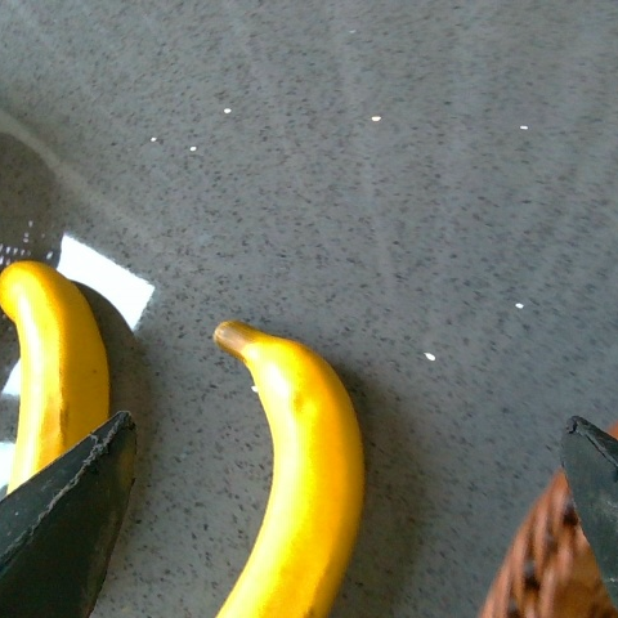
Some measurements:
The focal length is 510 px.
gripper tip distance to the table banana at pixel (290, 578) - 0.133 m
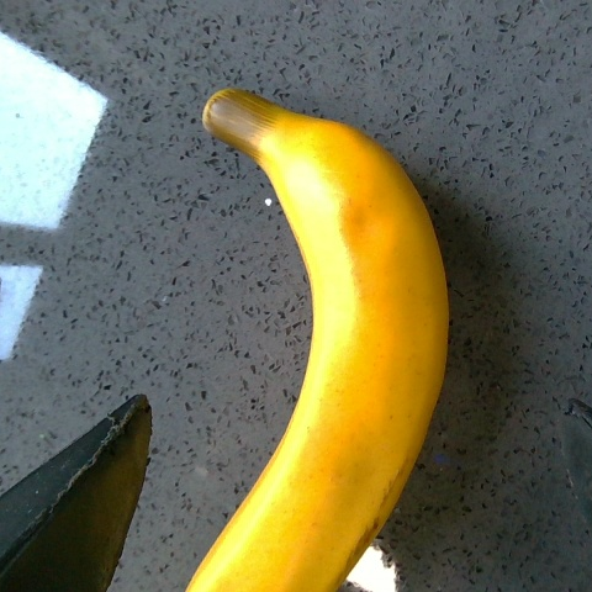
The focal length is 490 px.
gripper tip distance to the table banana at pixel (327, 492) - 0.043 m
